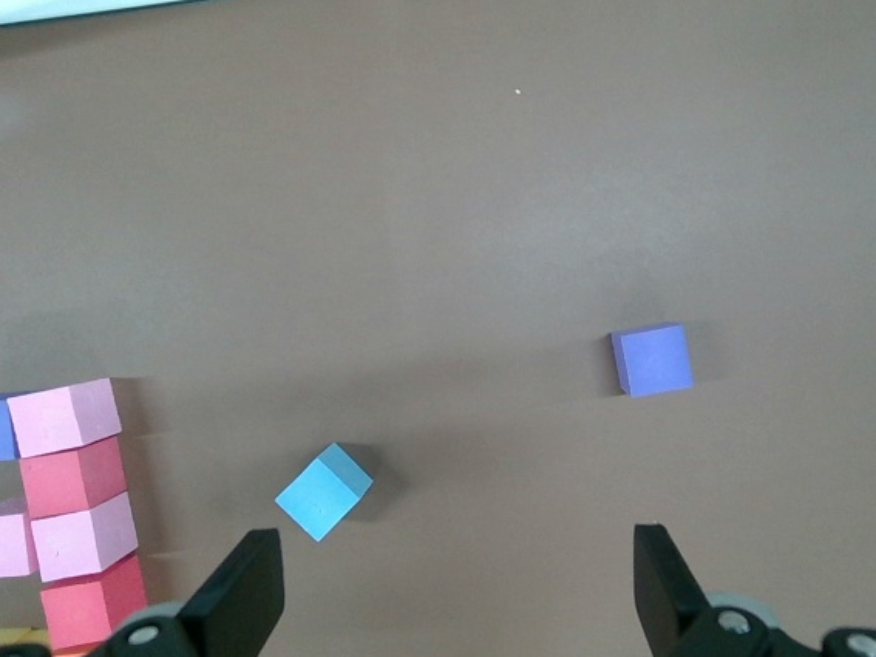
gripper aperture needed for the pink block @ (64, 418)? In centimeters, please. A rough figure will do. 6 centimeters
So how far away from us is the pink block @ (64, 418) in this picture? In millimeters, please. I'd estimate 578 millimeters.
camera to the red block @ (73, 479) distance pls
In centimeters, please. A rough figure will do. I'd say 58 centimeters.
